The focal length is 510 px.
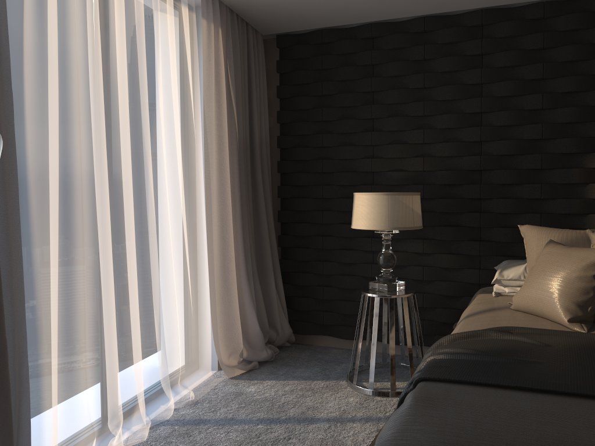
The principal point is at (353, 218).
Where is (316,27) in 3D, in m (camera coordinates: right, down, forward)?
(-0.28, -1.46, 3.91)

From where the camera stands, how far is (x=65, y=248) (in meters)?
2.12

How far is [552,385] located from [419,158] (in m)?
2.27

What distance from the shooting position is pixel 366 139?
384 centimetres

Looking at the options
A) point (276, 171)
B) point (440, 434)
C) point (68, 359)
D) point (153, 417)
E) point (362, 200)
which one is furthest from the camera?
point (276, 171)

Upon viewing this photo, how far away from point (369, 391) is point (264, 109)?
2.27m

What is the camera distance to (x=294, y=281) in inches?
162

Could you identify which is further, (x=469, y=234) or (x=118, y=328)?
(x=469, y=234)

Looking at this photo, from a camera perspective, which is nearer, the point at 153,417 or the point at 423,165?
the point at 153,417

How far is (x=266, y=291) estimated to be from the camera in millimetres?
3870

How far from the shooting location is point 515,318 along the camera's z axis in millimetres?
2530

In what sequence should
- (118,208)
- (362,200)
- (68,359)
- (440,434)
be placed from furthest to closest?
(362,200) > (118,208) > (68,359) > (440,434)

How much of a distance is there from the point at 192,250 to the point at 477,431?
2160 mm

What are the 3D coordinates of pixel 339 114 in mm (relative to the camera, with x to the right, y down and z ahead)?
(-112, -798, 3926)

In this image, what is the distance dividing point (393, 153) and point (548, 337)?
6.47 feet

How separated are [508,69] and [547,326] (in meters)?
1.88

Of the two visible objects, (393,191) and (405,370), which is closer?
(405,370)

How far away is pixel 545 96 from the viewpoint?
3375 mm

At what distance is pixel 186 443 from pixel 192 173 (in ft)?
4.92

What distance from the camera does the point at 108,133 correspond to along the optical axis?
2.36 metres

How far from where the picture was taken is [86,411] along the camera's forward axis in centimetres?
221

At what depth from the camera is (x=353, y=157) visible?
3877 mm

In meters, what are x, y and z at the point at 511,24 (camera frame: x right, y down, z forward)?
(1.06, -1.30, 3.43)
